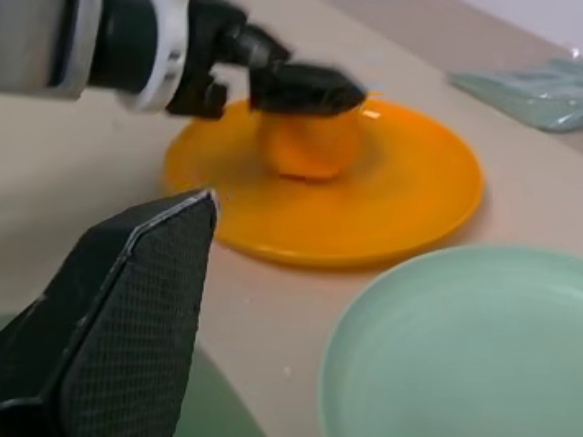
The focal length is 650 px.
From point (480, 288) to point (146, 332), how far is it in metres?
0.290

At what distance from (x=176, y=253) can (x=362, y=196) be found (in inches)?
12.99

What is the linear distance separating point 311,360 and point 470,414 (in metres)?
0.074

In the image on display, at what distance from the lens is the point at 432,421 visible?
0.271 m

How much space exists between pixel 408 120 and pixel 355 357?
23.1 cm

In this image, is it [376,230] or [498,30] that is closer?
[376,230]

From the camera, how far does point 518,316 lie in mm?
325

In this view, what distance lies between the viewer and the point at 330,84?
1.200 ft

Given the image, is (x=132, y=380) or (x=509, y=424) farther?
(x=509, y=424)

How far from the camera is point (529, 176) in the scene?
462 millimetres

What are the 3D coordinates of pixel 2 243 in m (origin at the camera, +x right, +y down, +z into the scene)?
(-0.154, 0.013, 0.371)

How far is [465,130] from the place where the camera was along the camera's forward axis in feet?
1.690

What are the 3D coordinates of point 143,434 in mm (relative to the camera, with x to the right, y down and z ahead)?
(-16, 24, 77)

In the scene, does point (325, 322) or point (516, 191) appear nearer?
point (325, 322)

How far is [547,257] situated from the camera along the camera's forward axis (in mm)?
354

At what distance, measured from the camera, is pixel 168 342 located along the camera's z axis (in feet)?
0.272

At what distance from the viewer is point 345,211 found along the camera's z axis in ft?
1.304

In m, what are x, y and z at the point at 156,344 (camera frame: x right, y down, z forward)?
(-0.015, 0.015, 0.079)

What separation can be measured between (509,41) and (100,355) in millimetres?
710

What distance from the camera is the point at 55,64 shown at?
0.294 meters

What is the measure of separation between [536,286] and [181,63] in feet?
0.716

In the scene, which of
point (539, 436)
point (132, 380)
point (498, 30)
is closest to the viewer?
point (132, 380)

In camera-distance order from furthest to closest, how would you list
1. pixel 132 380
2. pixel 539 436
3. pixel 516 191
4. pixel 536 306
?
pixel 516 191, pixel 536 306, pixel 539 436, pixel 132 380
